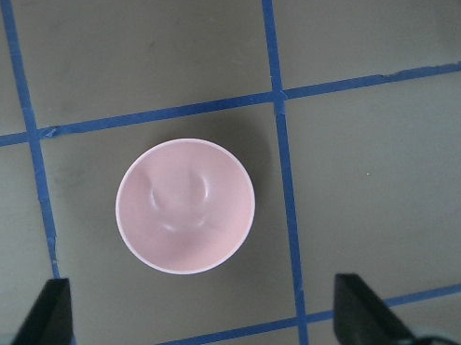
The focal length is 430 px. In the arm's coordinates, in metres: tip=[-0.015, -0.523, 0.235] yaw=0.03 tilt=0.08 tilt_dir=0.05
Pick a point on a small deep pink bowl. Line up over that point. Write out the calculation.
Small deep pink bowl: pixel (185, 199)
Where the gripper would land: (163, 170)
Offset right in the image ≈ 0.020 m
Offset up in the image ≈ -0.029 m
Image right, in the arm's axes = (cos(yaw), sin(yaw)) = (cos(0.03), sin(0.03)) = (1.000, 0.030)
Image up, in the arm's axes = (-sin(yaw), cos(yaw)) = (-0.030, 1.000)
Move = offset right × image right + offset up × image up = 0.020 × (1.000, 0.030) + (-0.029) × (-0.030, 1.000) = (0.021, -0.028) m
Target = tip + move = (-0.015, -0.523) + (0.021, -0.028) = (0.006, -0.551) m
Distance to move = √(0.021² + (-0.028)²) = 0.035 m
Lined up before the move (within 0.02 m)? 0.035 ≥ 0.02, so no
